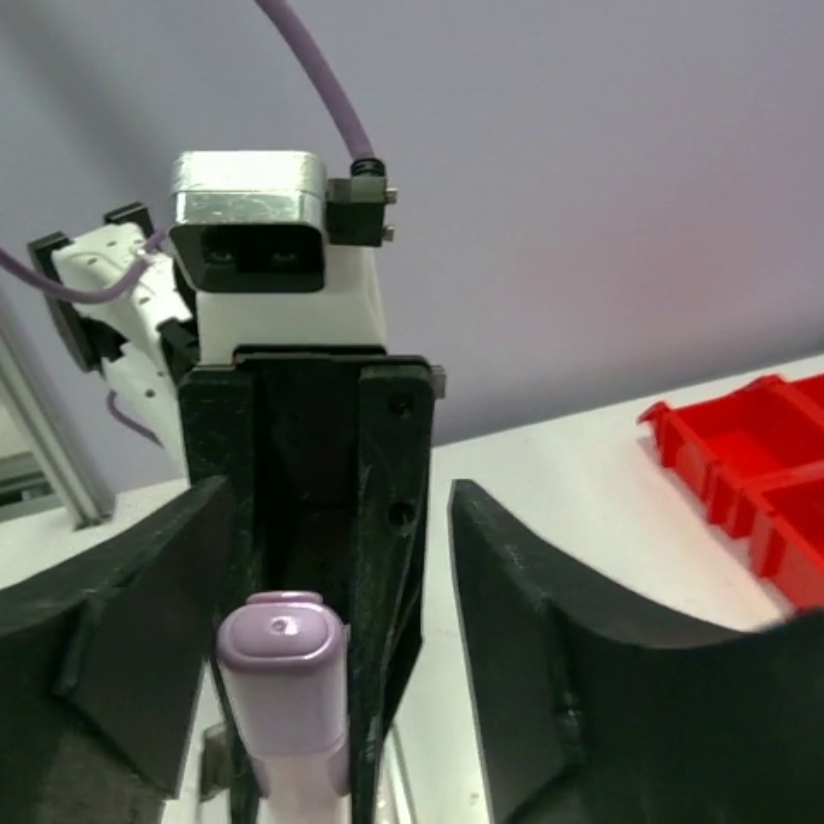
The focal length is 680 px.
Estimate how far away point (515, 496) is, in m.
0.72
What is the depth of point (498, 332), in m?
0.80
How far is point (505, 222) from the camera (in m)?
0.73
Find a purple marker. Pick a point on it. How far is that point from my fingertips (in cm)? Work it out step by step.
Where the fingertips would meet: pixel (336, 494), depth ≈ 14.9 cm
Purple marker: pixel (282, 644), depth ≈ 12.1 cm
Forward = object depth - fingertip depth = 12.1 - 14.9 = -2.8 cm
Right of the fingertips ≈ -0.9 cm
Down from the fingertips ≈ 2.4 cm
Straight-line distance = √(forward² + right² + down²) = √((-2.8)² + (-0.9)² + 2.4²) = 3.8 cm
